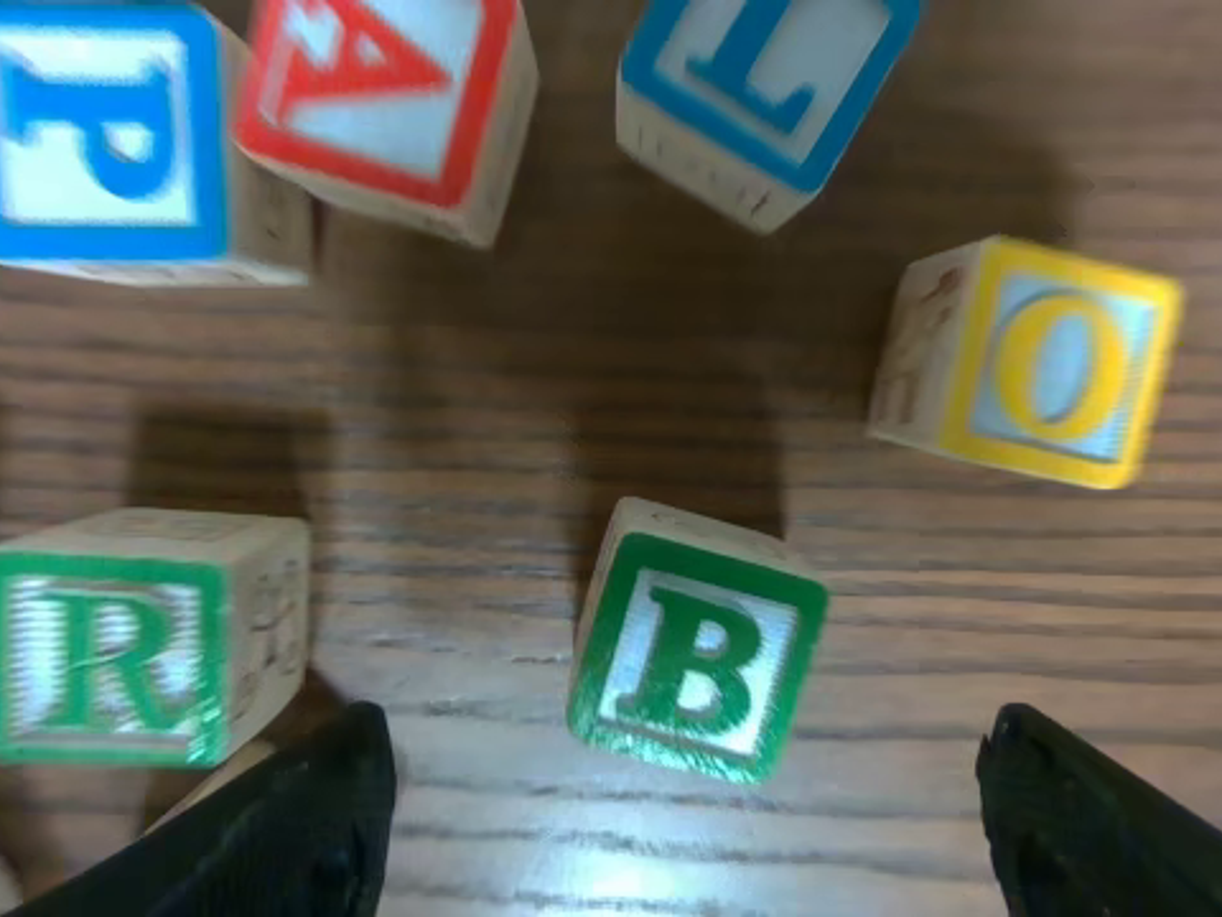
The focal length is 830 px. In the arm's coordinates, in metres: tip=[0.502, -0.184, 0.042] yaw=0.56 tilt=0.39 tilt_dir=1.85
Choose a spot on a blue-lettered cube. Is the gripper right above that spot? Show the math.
Blue-lettered cube: pixel (118, 194)
Where the gripper would land: (659, 699)
Offset right in the image ≈ -0.066 m
Offset up in the image ≈ 0.064 m
Image right, in the arm's axes = (cos(yaw), sin(yaw)) = (cos(0.56), sin(0.56)) = (0.847, 0.531)
Image up, in the arm's axes = (-sin(yaw), cos(yaw)) = (-0.531, 0.847)
Move = offset right × image right + offset up × image up = -0.066 × (0.847, 0.531) + 0.064 × (-0.531, 0.847) = (-0.090, 0.019) m
New position = tip + move = (0.502, -0.184) + (-0.090, 0.019) = (0.412, -0.165) m
Length of the move = √((-0.090)² + 0.019²) = 0.092 m
Lined up (within 0.02 m)? 0.092 ≥ 0.02, so no
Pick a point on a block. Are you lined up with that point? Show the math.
Block: pixel (706, 602)
Where the gripper would land: (659, 699)
Offset right in the image ≈ 0.006 m
Offset up in the image ≈ 0.013 m
Image right, in the arm's axes = (cos(yaw), sin(yaw)) = (cos(0.56), sin(0.56)) = (0.847, 0.531)
Image up, in the arm's axes = (-sin(yaw), cos(yaw)) = (-0.531, 0.847)
Move = offset right × image right + offset up × image up = 0.006 × (0.847, 0.531) + 0.013 × (-0.531, 0.847) = (-0.002, 0.014) m
New position = tip + move = (0.502, -0.184) + (-0.002, 0.014) = (0.500, -0.170) m
Length of the move = √((-0.002)² + 0.014²) = 0.014 m
Lined up (within 0.02 m)? 0.014 < 0.02, so yes
